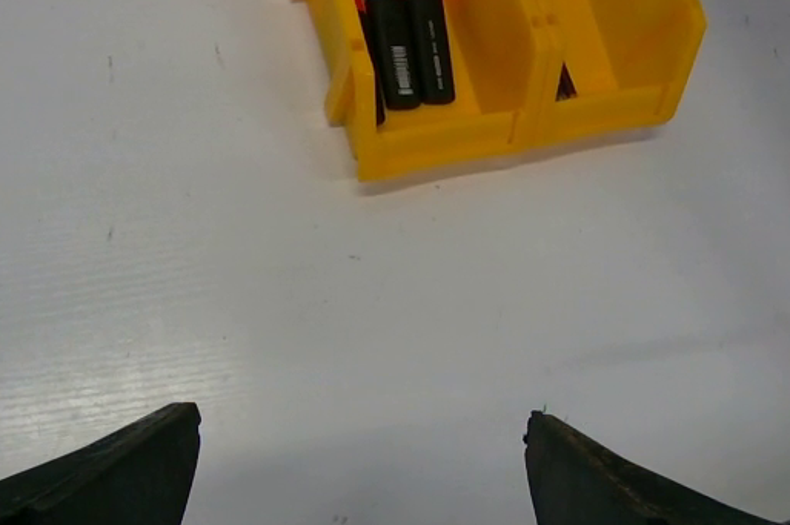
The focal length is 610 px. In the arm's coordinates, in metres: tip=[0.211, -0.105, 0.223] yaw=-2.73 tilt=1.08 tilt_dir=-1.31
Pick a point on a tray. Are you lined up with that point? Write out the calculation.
Tray: at (506, 131)
Where the gripper would land if lowered vertically: (271, 444)
Error right in the picture ≈ 0.136 m
Error up in the picture ≈ 0.199 m
Picture right, in the arm's axes = (cos(yaw), sin(yaw)) = (cos(-2.73), sin(-2.73)) = (-0.916, -0.400)
Picture up, in the arm's axes = (-sin(yaw), cos(yaw)) = (0.400, -0.916)
Move = error right · picture right + error up · picture up = 0.136 · (-0.916, -0.400) + 0.199 · (0.400, -0.916) = (-0.045, -0.237) m
Goal = tip + move = (0.211, -0.105) + (-0.045, -0.237) = (0.166, -0.342) m
Length of the move = √((-0.045)² + (-0.237)²) = 0.241 m
Lined up (within 0.02 m)? 0.241 ≥ 0.02, so no
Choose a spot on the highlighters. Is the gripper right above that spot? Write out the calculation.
Highlighters: at (404, 48)
Where the gripper would land if lowered vertically: (271, 444)
Error right in the picture ≈ 0.073 m
Error up in the picture ≈ 0.258 m
Picture right, in the arm's axes = (cos(yaw), sin(yaw)) = (cos(-2.73), sin(-2.73)) = (-0.916, -0.400)
Picture up, in the arm's axes = (-sin(yaw), cos(yaw)) = (0.400, -0.916)
Move = error right · picture right + error up · picture up = 0.073 · (-0.916, -0.400) + 0.258 · (0.400, -0.916) = (0.036, -0.266) m
Goal = tip + move = (0.211, -0.105) + (0.036, -0.266) = (0.247, -0.371) m
Length of the move = √(0.036² + (-0.266)²) = 0.268 m
Lined up (within 0.02 m)? 0.268 ≥ 0.02, so no
